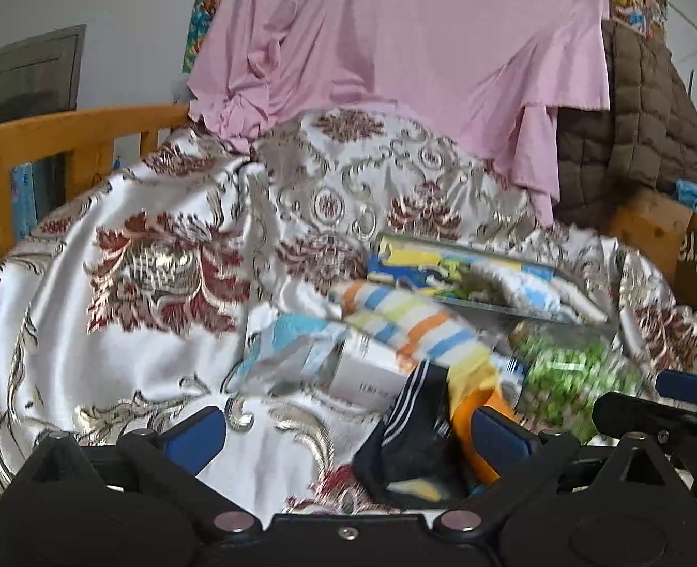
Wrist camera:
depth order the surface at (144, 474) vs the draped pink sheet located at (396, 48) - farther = The draped pink sheet located at (396, 48)
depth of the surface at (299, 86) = 107.1 cm
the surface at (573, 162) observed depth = 87.7 cm
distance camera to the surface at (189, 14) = 102.5 cm
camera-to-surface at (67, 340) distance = 20.6 cm
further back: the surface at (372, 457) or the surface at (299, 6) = The surface at (299, 6)
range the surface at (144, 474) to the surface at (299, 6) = 132.4 cm
